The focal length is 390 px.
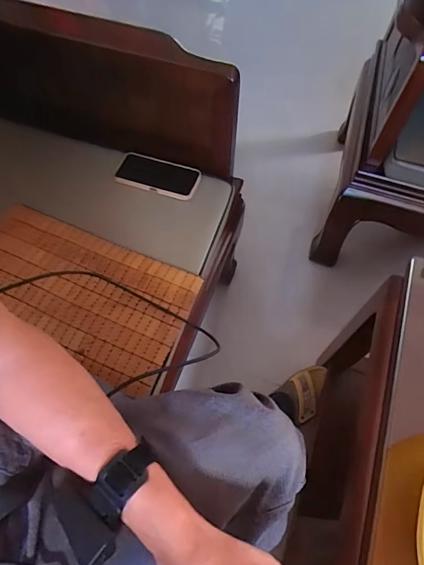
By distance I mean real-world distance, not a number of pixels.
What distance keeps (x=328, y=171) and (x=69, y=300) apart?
1.08 metres

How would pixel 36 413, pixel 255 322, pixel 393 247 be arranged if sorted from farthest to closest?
pixel 255 322 > pixel 393 247 > pixel 36 413

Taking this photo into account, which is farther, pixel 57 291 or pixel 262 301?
pixel 262 301

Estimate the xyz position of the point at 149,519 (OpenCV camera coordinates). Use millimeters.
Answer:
(-54, 205, 340)

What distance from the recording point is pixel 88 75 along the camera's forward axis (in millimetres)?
794

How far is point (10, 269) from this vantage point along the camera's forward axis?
67.9 centimetres

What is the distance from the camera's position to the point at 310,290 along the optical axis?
1517mm

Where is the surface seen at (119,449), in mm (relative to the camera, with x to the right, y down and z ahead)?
(-85, 153, 361)

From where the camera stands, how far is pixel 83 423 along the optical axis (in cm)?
36.9

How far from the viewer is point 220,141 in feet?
2.42

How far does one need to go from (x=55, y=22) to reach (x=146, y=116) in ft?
0.81

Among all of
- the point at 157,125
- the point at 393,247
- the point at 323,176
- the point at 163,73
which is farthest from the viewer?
the point at 323,176

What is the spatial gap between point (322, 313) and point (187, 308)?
964 mm

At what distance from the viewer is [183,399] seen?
1.413 ft

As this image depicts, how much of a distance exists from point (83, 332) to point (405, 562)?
1.732 feet

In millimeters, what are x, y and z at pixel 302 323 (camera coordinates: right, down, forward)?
(348, 158, 1523)

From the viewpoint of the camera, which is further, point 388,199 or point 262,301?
point 262,301

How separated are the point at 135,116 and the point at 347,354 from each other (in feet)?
2.24

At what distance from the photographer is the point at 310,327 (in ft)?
4.96

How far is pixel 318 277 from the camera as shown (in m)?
1.50

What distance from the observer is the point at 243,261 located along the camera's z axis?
157.4 centimetres

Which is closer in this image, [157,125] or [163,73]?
[163,73]

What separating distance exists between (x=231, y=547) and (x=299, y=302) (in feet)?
4.11
